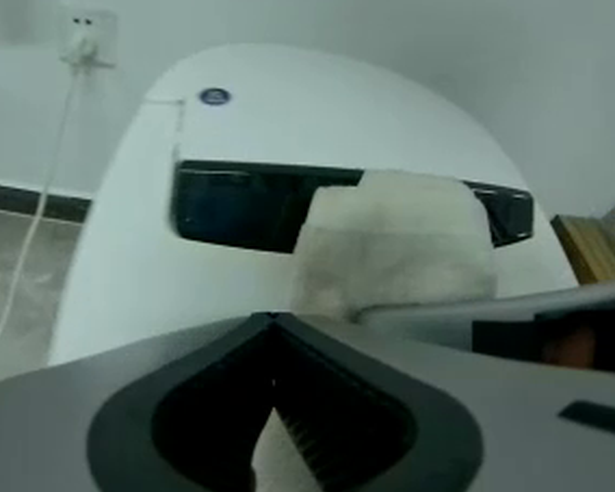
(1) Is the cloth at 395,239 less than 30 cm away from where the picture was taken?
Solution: Yes.
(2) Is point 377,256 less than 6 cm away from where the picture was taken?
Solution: No.
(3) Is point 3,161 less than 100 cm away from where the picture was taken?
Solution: Yes.
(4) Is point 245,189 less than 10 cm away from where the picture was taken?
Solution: No.
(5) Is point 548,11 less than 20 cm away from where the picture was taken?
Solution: No.
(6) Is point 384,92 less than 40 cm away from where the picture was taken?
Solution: Yes.
